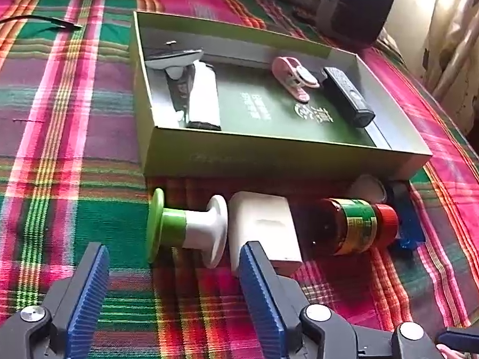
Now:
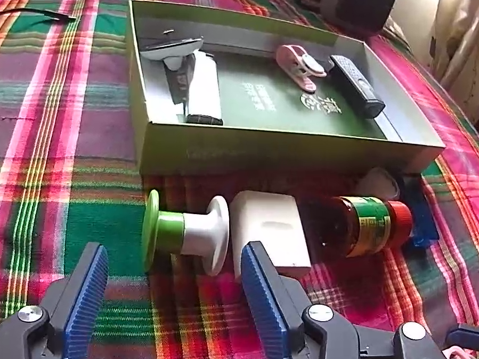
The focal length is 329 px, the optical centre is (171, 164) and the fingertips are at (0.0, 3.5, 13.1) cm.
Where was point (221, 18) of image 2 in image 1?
[221, 30]
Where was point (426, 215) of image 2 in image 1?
[413, 220]
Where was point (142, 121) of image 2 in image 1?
[147, 126]
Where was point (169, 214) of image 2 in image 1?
[173, 211]
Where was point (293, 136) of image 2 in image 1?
[287, 142]
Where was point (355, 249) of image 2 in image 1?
[342, 247]
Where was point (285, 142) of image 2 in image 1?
[279, 148]
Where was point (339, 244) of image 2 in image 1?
[328, 243]
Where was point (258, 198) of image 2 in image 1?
[253, 198]
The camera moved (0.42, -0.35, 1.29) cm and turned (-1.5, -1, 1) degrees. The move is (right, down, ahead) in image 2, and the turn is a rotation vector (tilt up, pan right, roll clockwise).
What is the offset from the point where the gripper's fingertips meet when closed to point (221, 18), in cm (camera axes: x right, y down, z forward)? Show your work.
Same point in image 1: (221, 30)
Lens distortion: too large to triangulate
Depth by eye ≈ 25.3 cm
Right of the camera ≈ 4.1 cm
Down from the camera ≈ -12.2 cm
From the fingertips = (right, down, depth) - fingertips = (4.1, -12.2, 25.3) - (0.0, 3.5, 13.1) = (4.1, -15.7, 12.2) cm
If I closed now, would that point be between the fingertips? no
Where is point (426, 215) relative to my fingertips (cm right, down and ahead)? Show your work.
Same point in image 1: (413, 220)
Lens distortion: too large to triangulate
Depth by eye ≈ 17.3 cm
Right of the camera ≈ 17.4 cm
Down from the camera ≈ 3.5 cm
From the fingertips = (right, down, depth) - fingertips = (17.4, 3.5, 17.3) - (0.0, 3.5, 13.1) = (17.4, 0.0, 4.2) cm
If I closed now, would that point be between the fingertips? no
